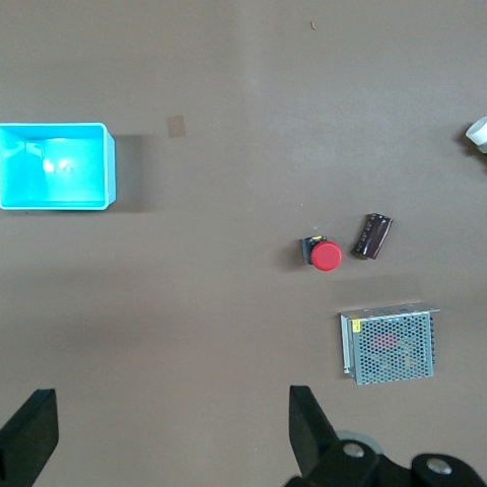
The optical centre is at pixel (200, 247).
What translation vector, in centimeters, points from the camera to the red button? Axes: x forward, y left, z up.
(49.9, -16.0, -0.7)

